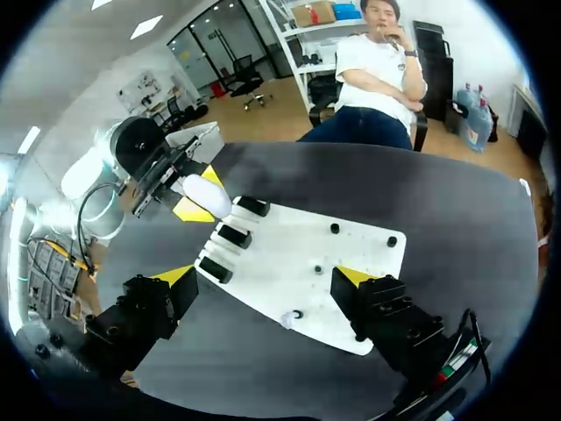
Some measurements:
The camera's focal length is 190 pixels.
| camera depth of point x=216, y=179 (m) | 0.205 |
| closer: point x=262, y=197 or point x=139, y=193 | point x=139, y=193 |
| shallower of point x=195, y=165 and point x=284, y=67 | point x=195, y=165 |
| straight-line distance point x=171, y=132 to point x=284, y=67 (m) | 2.561 |
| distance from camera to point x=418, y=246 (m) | 0.181 |
